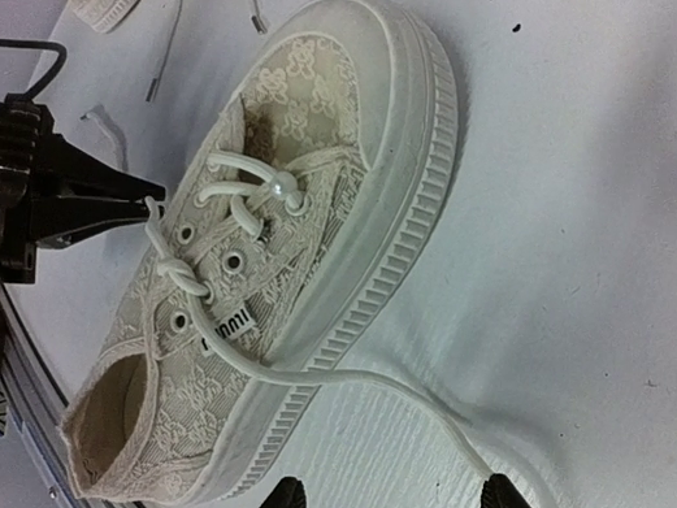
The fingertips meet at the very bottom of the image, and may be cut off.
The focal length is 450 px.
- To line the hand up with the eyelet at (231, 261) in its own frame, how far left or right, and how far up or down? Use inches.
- left: 2.4 inches, up: 0.8 inches
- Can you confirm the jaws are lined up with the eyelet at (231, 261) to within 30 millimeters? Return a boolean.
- false
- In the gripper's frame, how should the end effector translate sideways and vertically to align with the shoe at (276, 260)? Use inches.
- left: 1.7 inches, up: 0.9 inches
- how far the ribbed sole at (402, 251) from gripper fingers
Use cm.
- approx. 9.4 centimeters
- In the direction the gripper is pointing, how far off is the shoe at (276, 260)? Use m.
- approx. 0.074 meters
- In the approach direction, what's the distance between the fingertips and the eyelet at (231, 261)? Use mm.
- approx. 78 millimeters
